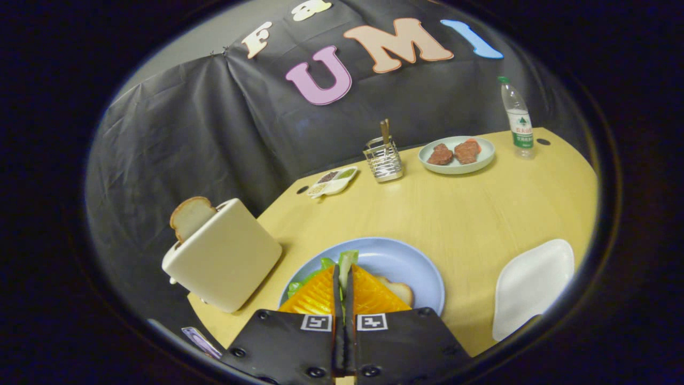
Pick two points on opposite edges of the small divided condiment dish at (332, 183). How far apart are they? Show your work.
Real span ≈ 18.1 cm
Edges: (310, 196), (358, 169)
Span in the image = √((358 − 310)² + (196 − 169)²) = 55 px
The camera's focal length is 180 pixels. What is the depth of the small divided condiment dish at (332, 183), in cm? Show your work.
Distance = focal length × real span ÷ span in the image = 180 × 18.1 ÷ 55 = 59.2 cm
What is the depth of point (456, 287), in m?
0.14
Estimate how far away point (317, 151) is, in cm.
85.3
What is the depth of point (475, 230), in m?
0.19
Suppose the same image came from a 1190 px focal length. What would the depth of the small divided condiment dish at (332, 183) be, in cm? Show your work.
Distance = focal length × real span ÷ span in the image = 1190 × 18.1 ÷ 55 = 391.6 cm
